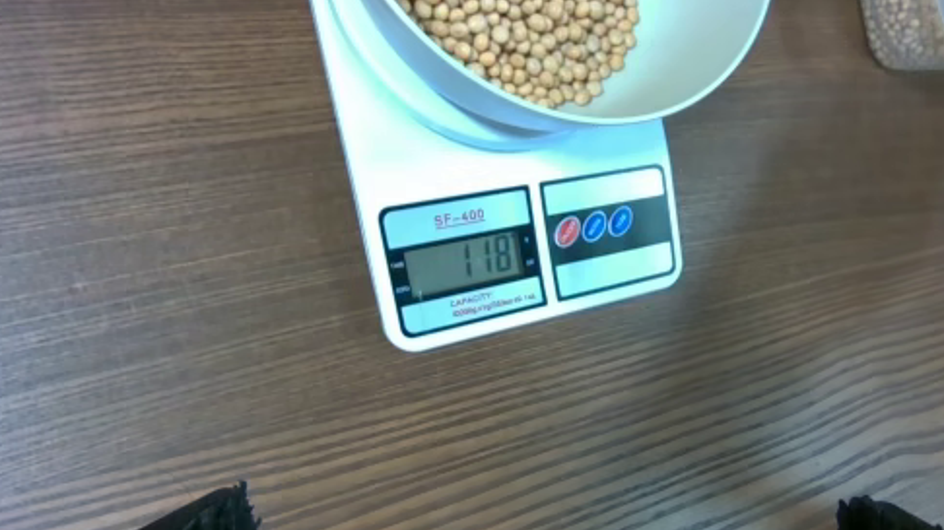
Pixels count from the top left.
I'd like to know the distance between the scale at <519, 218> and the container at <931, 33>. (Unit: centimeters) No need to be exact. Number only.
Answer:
27
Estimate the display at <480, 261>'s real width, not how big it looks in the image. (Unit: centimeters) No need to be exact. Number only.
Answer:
2
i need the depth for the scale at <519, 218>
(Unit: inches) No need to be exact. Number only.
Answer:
11
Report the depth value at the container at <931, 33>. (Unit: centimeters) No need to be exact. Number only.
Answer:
36
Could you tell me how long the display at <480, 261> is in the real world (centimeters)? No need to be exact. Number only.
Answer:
5
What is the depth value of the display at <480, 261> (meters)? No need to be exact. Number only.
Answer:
0.28
